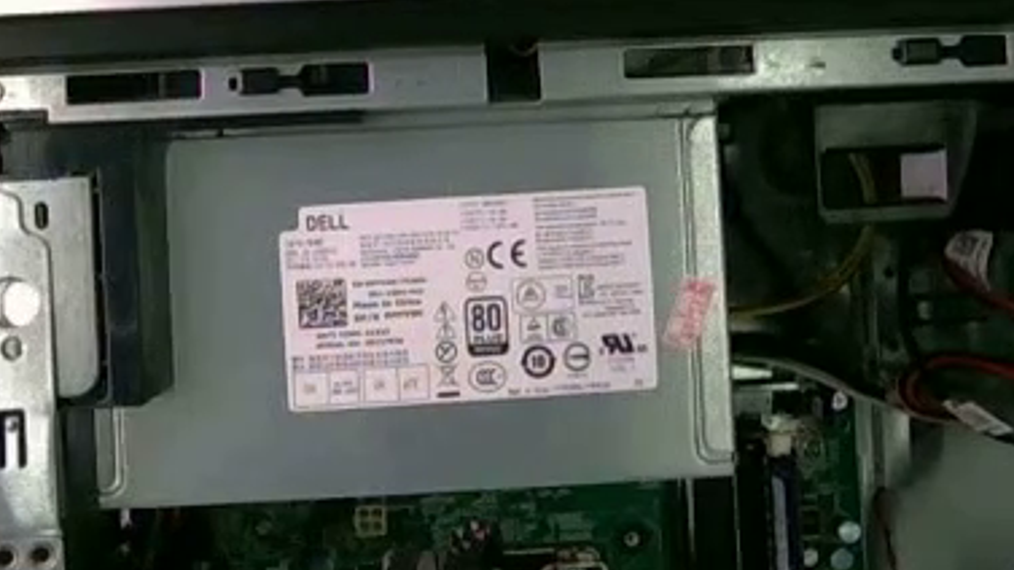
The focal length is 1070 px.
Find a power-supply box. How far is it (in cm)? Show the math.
Pixel: (429, 323)
Endpoints: (169, 319), (715, 295)
Apparent span = sqrt((715 - 169)^2 + (319 - 295)^2) = 547 px
True span ≈ 11.4 cm
Distance = focal length * true span / apparent span = 1070 * 11.4 / 547 = 22.3 cm
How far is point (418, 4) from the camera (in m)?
0.212
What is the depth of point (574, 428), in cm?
22.2
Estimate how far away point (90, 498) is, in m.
0.217
